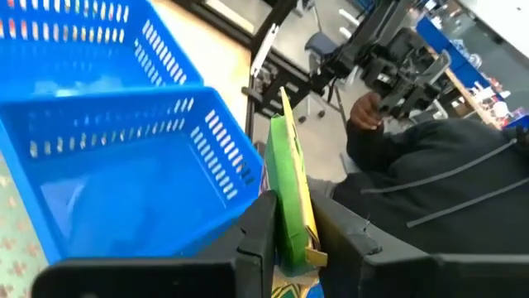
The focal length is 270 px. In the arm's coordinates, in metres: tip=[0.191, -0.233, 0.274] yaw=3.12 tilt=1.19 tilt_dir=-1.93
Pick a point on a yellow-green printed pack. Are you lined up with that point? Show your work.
Yellow-green printed pack: pixel (290, 179)
Where the gripper would land, going straight down: (160, 275)
Error right in the image ~ -0.011 m, ignoring height (the point only appears right of the landing spot because of the viewpoint)
Error up in the image ~ -0.002 m
Image right, in the arm's axes = (cos(yaw), sin(yaw)) = (cos(3.12), sin(3.12)) = (-1.000, 0.022)
Image up, in the arm's axes = (-sin(yaw), cos(yaw)) = (-0.022, -1.000)
Move = error right * image right + error up * image up = -0.011 * (-1.000, 0.022) + (-0.002) * (-0.022, -1.000) = (0.011, 0.002) m
Target = tip + move = (0.191, -0.233) + (0.011, 0.002) = (0.202, -0.231) m
Distance to move = sqrt(0.011**2 + 0.002**2) = 0.011 m
Lined up (within 0.02 m)? 0.011 < 0.02, so yes
